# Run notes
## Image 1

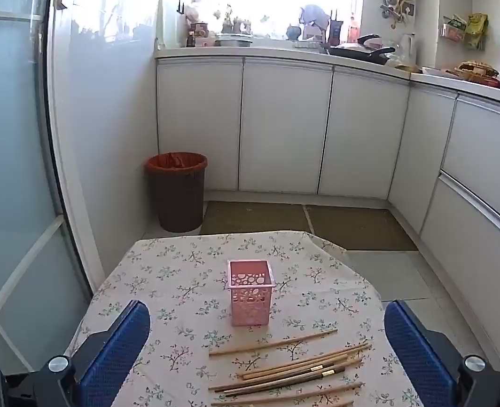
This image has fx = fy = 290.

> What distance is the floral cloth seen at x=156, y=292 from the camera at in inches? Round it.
The floral cloth seen at x=156, y=292 appears at a camera distance of 22 inches.
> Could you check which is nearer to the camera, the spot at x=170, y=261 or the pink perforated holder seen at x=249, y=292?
Between the pink perforated holder seen at x=249, y=292 and the spot at x=170, y=261, the nearer to the camera turns out to be the pink perforated holder seen at x=249, y=292.
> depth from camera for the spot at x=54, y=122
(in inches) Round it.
Measured from the camera, the spot at x=54, y=122 is 16 inches away.
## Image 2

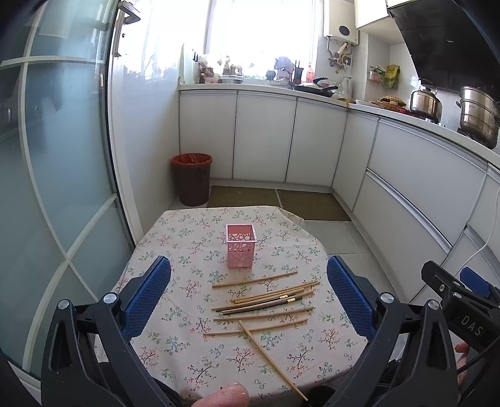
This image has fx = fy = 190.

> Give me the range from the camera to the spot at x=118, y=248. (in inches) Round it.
The z-distance from the camera to the spot at x=118, y=248 is 19 inches.
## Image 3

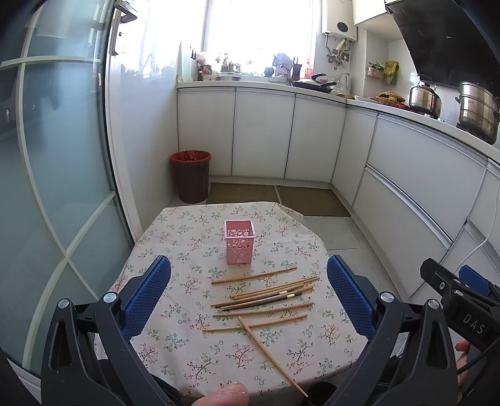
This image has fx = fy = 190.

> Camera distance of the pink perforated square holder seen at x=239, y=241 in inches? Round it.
Looking through the camera, the pink perforated square holder seen at x=239, y=241 is about 19 inches away.
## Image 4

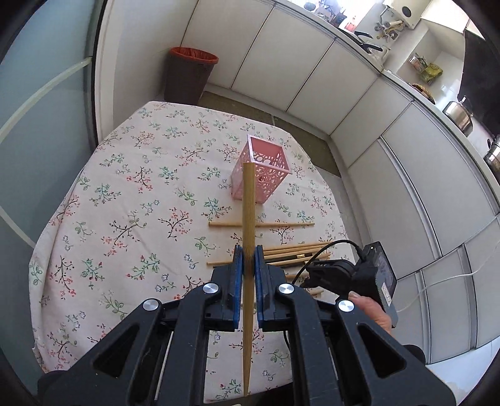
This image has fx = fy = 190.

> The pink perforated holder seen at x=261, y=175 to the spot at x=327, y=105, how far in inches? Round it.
The direct distance between the pink perforated holder seen at x=261, y=175 and the spot at x=327, y=105 works out to 45 inches.
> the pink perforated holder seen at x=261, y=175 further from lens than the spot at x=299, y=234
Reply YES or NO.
NO.
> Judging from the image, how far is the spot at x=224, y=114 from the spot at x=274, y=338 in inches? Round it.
The spot at x=224, y=114 and the spot at x=274, y=338 sit about 22 inches from each other.
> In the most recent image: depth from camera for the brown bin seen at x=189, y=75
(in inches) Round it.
In camera coordinates, the brown bin seen at x=189, y=75 has a depth of 30 inches.
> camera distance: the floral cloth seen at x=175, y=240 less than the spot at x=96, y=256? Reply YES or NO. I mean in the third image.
NO.
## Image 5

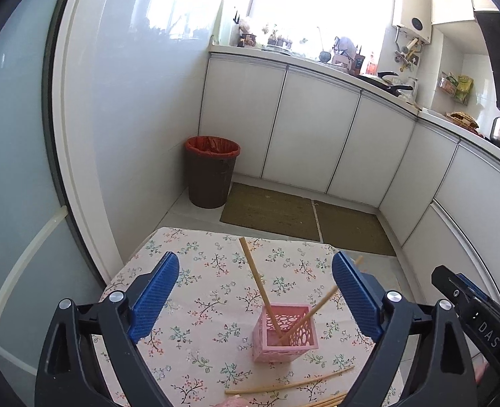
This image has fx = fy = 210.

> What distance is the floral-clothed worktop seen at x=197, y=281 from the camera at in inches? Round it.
Relative to the camera, the floral-clothed worktop seen at x=197, y=281 sits at a depth of 15 inches.
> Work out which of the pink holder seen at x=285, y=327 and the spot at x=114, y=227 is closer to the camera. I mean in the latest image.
Of the pink holder seen at x=285, y=327 and the spot at x=114, y=227, the lower depth value goes to the pink holder seen at x=285, y=327.
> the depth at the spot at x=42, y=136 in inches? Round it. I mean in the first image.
The distance between the camera and the spot at x=42, y=136 comes out to 16 inches.
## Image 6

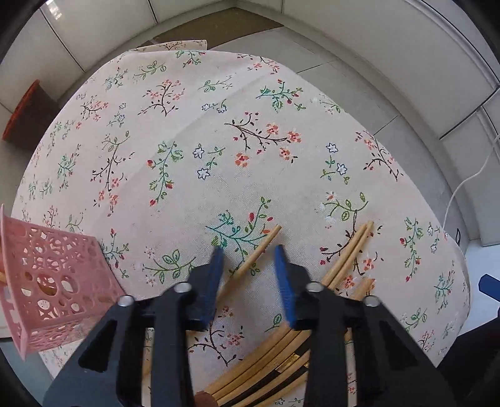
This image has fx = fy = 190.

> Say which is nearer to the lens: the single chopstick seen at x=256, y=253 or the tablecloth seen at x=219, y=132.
Of the single chopstick seen at x=256, y=253 and the tablecloth seen at x=219, y=132, the camera is closer to the single chopstick.
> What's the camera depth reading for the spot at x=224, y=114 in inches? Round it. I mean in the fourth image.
The depth of the spot at x=224, y=114 is 20 inches.
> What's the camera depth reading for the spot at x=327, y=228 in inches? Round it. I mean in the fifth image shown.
From where the picture was taken, the spot at x=327, y=228 is about 41 inches away.
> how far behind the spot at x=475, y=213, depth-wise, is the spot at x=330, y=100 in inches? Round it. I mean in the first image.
The difference in camera distance, the spot at x=330, y=100 minus the spot at x=475, y=213, is 20 inches.
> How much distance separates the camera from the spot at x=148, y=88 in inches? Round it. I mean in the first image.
The scene depth at the spot at x=148, y=88 is 45 inches.
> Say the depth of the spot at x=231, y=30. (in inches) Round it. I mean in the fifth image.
The spot at x=231, y=30 has a depth from the camera of 37 inches.
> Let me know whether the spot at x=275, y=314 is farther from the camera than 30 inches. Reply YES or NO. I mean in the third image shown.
NO.
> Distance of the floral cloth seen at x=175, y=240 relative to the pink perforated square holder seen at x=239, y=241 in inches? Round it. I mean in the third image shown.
The floral cloth seen at x=175, y=240 lies at a distance from the pink perforated square holder seen at x=239, y=241 of about 9 inches.
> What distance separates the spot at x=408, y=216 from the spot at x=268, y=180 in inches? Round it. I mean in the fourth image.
distance from the spot at x=408, y=216 to the spot at x=268, y=180 is roughly 29 inches
